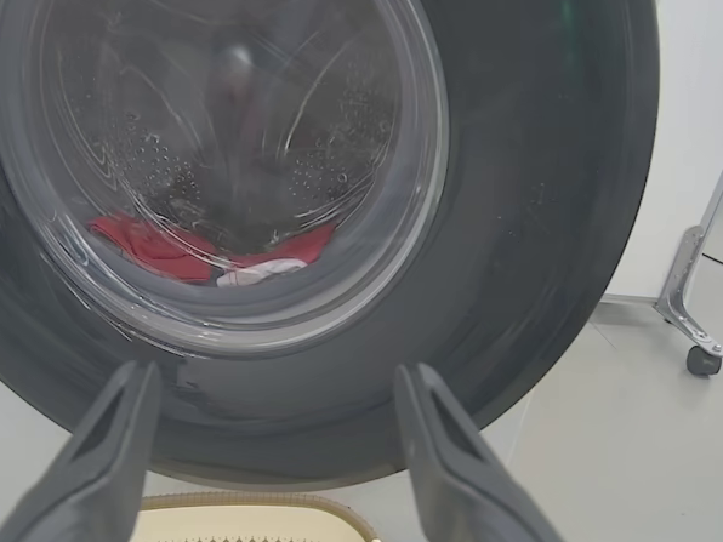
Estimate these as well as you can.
The 3D distance between the spot at pixel (607,526) and the spot at pixel (351,286) comes to 52 cm.
The distance between the lens and the spot at pixel (557,440) is 90 cm.
From where the picture was taken, the spot at pixel (166,460) is about 40 cm away.
The straight-line distance between the spot at pixel (710,67) and the spot at pixel (557,440) is 67 cm.
